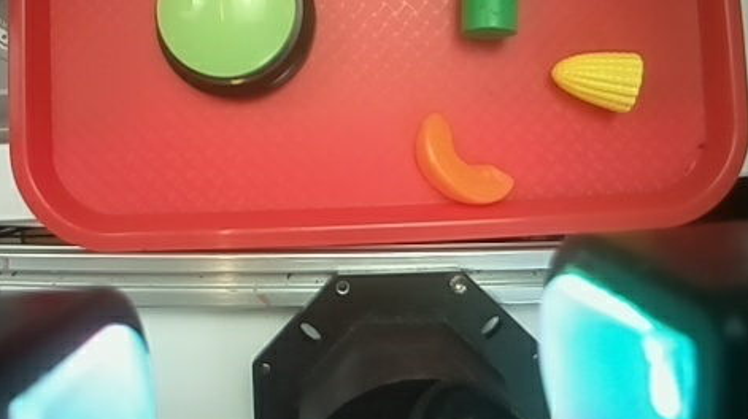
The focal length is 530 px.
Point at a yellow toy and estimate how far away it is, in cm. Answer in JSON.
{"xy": [601, 78], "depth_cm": 27.2}
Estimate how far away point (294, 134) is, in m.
0.292
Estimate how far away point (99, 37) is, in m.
0.294
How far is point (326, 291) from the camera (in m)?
0.272
